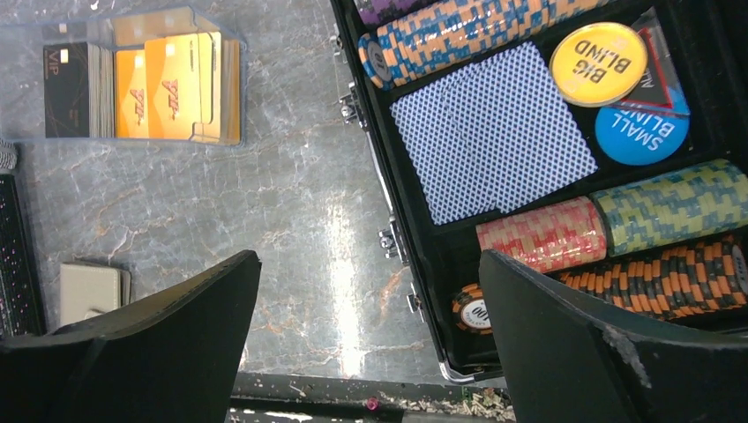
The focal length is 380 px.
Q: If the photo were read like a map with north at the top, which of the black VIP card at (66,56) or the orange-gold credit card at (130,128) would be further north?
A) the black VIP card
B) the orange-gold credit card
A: A) the black VIP card
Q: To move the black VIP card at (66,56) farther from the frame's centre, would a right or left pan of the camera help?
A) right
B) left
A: A) right
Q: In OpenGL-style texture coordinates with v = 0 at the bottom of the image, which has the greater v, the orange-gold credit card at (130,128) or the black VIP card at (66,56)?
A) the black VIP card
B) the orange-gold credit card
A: A) the black VIP card
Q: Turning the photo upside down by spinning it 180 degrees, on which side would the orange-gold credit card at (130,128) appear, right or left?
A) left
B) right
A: B) right
